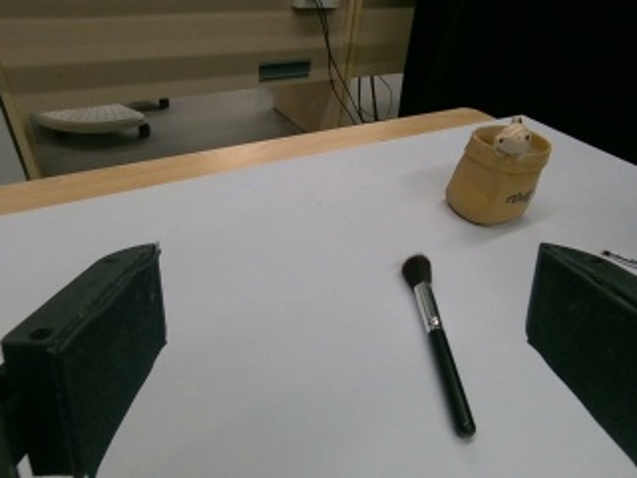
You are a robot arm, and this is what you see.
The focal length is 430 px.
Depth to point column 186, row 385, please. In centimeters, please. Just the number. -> 26.1
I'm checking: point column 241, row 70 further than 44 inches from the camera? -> Yes
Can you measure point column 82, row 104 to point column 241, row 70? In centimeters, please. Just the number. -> 54.0
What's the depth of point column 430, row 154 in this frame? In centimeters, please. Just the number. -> 55.8
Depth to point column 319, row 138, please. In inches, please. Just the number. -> 24.1
